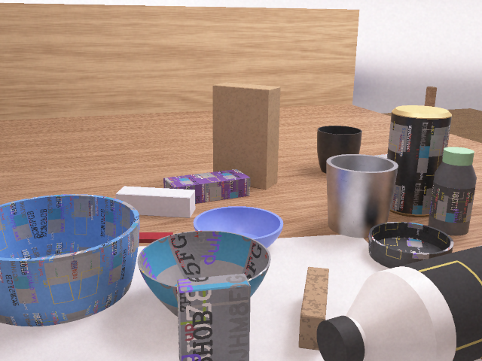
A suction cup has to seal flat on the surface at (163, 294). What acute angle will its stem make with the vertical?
65°
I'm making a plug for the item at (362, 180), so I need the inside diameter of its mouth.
6.6 cm
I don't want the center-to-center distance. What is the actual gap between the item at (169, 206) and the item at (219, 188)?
0.5 cm
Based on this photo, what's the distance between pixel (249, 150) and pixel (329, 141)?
12.9 cm
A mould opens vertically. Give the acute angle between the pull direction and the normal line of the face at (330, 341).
90°
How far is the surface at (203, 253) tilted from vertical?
29°
